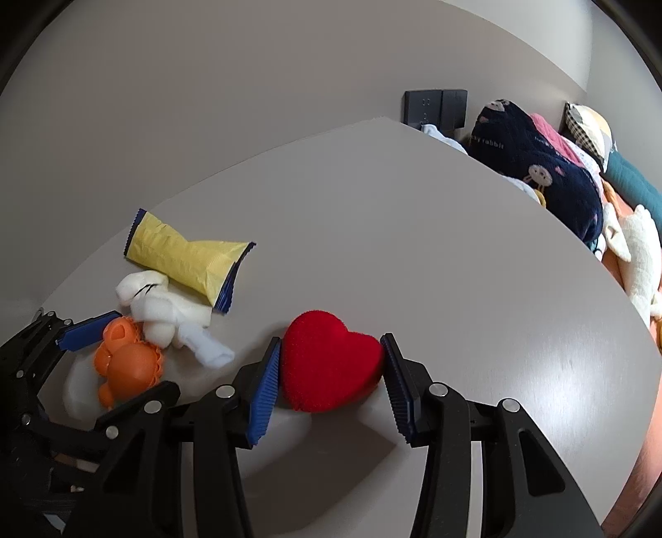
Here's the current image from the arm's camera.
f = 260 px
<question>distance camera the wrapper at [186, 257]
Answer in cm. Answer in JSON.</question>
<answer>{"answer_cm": 14.5}</answer>
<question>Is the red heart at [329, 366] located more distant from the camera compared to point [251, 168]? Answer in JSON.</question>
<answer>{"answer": false}</answer>
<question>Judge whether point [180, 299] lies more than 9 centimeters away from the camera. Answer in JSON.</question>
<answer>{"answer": true}</answer>
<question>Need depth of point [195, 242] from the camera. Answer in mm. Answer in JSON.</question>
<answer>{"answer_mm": 152}</answer>
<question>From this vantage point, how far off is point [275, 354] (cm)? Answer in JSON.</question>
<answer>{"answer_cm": 10.2}</answer>
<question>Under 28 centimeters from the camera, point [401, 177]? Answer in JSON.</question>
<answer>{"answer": true}</answer>
